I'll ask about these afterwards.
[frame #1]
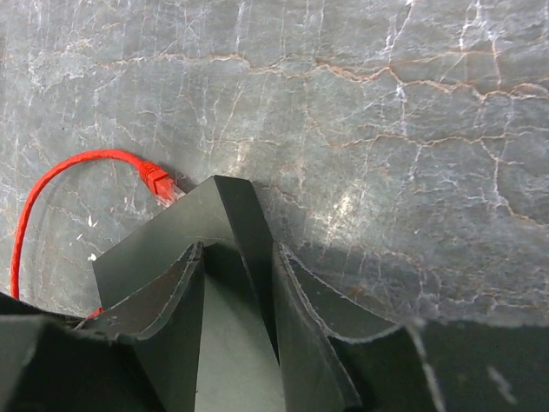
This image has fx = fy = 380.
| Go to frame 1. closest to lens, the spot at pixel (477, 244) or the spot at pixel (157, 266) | The spot at pixel (477, 244). |
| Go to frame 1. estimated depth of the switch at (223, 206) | 14.3 cm. |
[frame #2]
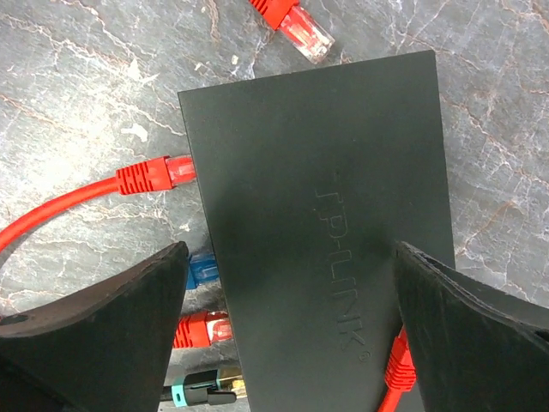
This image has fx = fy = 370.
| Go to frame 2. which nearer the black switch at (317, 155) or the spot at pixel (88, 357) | The spot at pixel (88, 357). |
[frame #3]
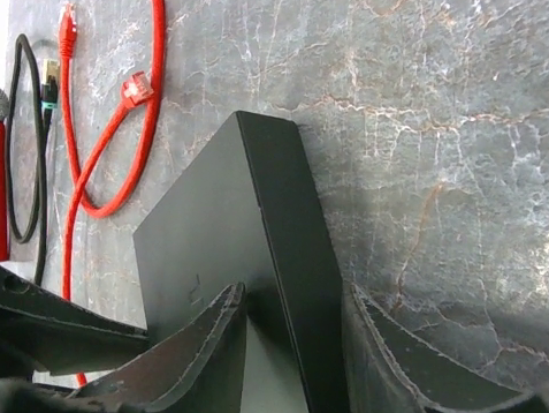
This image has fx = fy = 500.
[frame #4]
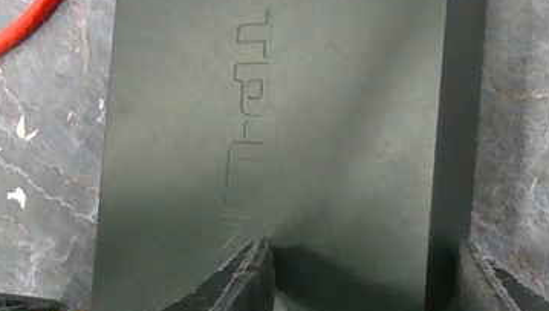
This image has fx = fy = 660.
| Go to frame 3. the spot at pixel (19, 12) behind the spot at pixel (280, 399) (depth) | 50.8 cm. |
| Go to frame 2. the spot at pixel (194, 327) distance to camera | 16.4 cm. |
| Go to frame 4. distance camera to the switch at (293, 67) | 15.3 cm. |
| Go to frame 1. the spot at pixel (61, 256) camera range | 26.4 cm. |
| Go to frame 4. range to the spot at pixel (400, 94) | 13.6 cm. |
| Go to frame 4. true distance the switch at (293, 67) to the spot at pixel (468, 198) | 5.1 cm. |
